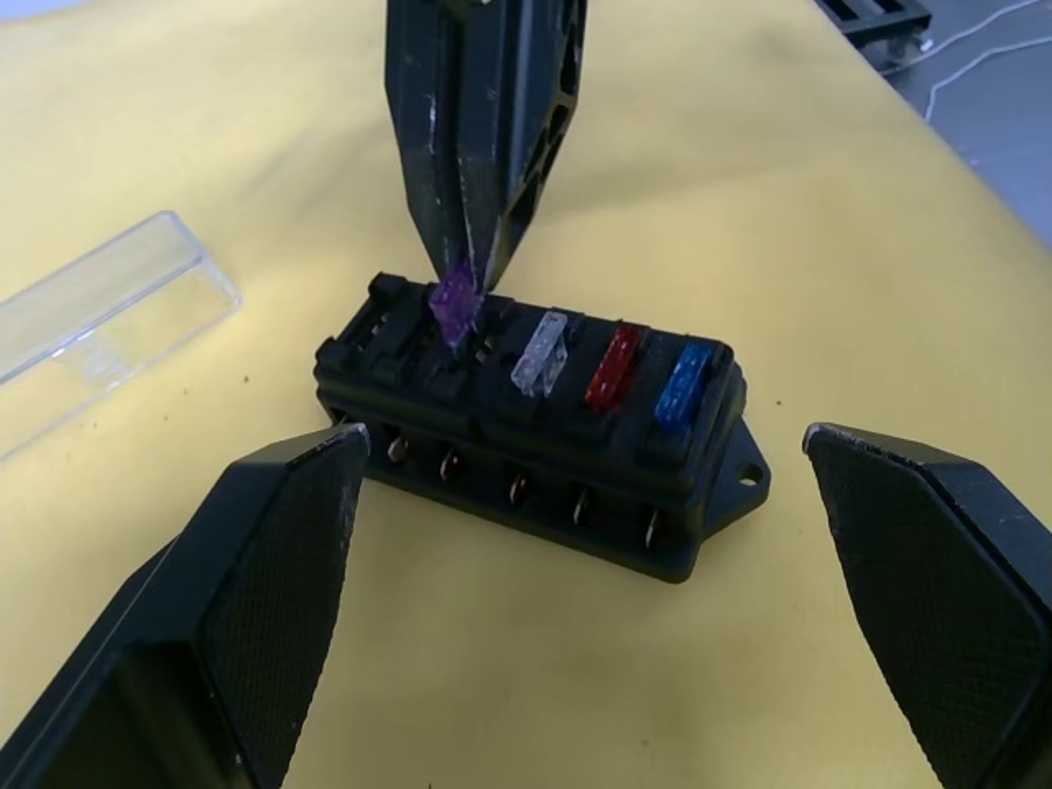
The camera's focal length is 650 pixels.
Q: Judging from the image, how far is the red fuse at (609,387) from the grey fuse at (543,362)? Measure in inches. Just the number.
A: 0.6
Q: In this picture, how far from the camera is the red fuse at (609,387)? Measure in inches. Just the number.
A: 5.2
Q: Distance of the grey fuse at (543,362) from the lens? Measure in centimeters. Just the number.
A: 13.8
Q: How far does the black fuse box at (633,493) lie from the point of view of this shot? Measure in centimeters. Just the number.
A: 12.9
